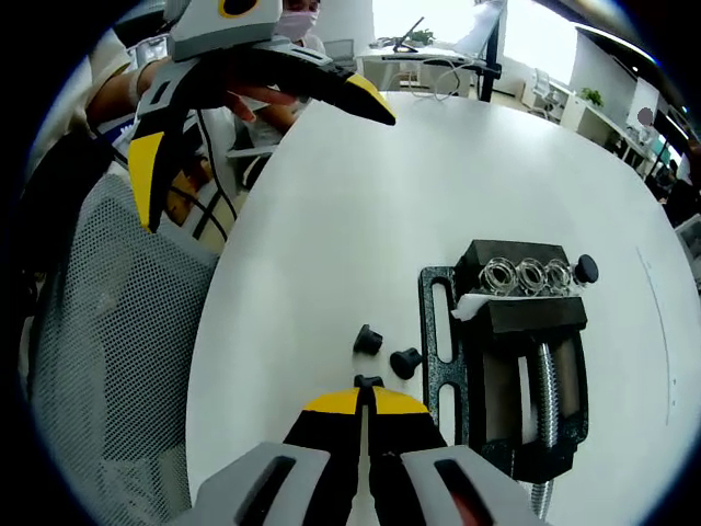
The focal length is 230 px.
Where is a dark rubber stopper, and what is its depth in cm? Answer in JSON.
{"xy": [402, 361], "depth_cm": 12.7}
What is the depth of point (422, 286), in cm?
15.8
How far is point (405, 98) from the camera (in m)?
0.386
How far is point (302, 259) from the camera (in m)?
0.183
